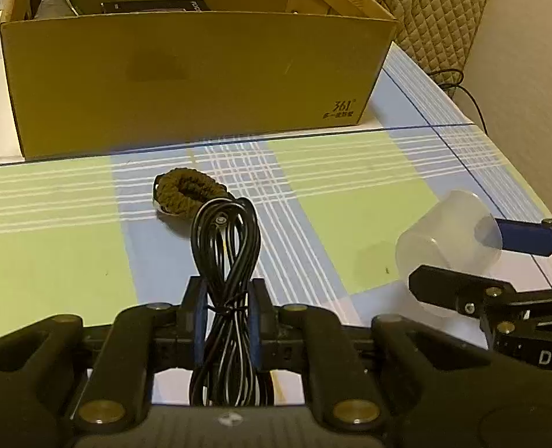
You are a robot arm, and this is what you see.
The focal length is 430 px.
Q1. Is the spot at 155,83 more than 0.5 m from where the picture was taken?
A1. no

